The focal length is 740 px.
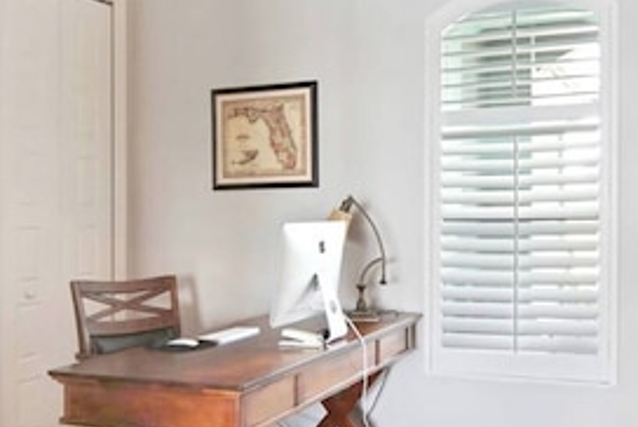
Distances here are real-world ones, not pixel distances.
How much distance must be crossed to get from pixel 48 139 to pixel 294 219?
1296 millimetres

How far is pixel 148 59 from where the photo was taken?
14.2 ft

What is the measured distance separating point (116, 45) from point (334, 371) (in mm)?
2406

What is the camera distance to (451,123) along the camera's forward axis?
11.4ft

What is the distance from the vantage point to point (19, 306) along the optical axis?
151 inches

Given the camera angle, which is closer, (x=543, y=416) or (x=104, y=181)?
(x=543, y=416)

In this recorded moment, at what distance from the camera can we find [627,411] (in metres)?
3.13

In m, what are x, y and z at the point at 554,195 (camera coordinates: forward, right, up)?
(3.24, 1.07, 0.08)

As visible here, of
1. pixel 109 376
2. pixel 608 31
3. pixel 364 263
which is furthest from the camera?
pixel 364 263

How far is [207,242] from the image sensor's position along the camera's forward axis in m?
4.17

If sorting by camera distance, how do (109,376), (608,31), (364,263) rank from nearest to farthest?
1. (109,376)
2. (608,31)
3. (364,263)

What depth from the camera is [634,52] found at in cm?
307

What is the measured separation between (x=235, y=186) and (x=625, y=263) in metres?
2.05

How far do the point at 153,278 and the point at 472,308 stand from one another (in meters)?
1.70

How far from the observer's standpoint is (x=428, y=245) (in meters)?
3.53

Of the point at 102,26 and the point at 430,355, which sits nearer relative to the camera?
the point at 430,355

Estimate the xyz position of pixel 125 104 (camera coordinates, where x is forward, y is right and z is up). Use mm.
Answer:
(4351, -1061, 619)

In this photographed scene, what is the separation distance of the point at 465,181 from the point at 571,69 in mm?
707

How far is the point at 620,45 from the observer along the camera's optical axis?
3098mm

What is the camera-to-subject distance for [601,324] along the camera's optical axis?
3163 mm

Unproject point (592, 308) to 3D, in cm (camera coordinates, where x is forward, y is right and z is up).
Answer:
(318, 122, -42)

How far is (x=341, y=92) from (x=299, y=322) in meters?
1.19

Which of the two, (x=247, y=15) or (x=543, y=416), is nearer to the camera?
(x=543, y=416)
